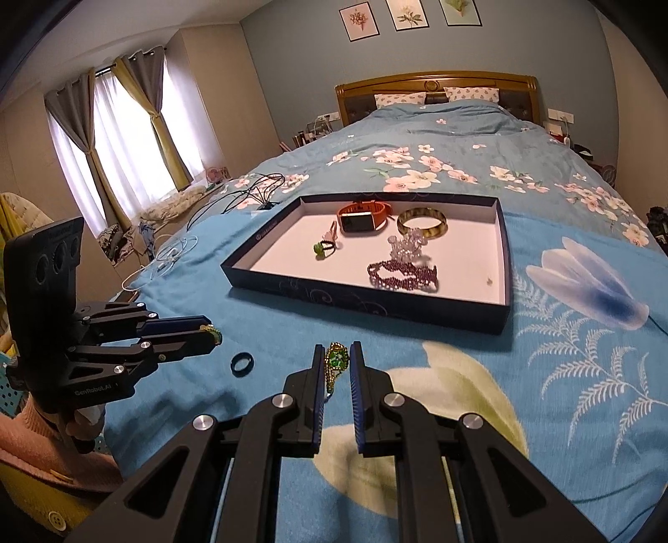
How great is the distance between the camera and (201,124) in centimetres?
192.8

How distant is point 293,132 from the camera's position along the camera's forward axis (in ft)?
8.27

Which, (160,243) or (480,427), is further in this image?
(160,243)

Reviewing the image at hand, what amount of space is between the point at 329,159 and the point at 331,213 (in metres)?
0.71

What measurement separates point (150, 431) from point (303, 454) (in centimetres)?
20.6

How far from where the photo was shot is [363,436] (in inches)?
2.72

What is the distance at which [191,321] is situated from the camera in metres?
0.17

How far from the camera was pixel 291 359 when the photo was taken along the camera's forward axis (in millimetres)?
201

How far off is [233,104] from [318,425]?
2957mm

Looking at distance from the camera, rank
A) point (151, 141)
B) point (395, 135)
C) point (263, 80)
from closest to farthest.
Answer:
point (395, 135), point (151, 141), point (263, 80)

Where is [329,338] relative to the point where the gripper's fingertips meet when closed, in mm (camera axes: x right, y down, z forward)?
(-6, 4, 79)

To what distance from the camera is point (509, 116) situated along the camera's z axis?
114.5 cm

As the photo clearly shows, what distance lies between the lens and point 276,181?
1019 millimetres

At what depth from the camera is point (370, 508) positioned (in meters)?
0.10

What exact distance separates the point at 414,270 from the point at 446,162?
2.208 ft

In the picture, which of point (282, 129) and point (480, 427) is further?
point (282, 129)

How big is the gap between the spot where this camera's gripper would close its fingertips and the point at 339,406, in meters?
0.05

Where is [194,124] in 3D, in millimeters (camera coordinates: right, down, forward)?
(-1458, -1707, 1956)

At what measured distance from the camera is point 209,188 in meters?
2.19

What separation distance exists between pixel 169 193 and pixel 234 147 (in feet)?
2.69

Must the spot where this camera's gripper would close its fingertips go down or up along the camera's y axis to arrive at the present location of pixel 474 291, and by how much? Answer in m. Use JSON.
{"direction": "up", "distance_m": 0.035}

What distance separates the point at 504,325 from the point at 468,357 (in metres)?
0.04

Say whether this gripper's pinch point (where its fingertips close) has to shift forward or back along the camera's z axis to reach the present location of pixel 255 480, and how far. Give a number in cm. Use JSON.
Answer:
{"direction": "back", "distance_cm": 8.2}

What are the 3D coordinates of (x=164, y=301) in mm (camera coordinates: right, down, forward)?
(-254, 18, 320)

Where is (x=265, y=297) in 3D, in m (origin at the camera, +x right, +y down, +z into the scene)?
(-0.075, 0.008, 0.270)

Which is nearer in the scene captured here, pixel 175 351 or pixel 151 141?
pixel 175 351

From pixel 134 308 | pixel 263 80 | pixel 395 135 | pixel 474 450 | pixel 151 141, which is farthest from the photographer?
pixel 263 80
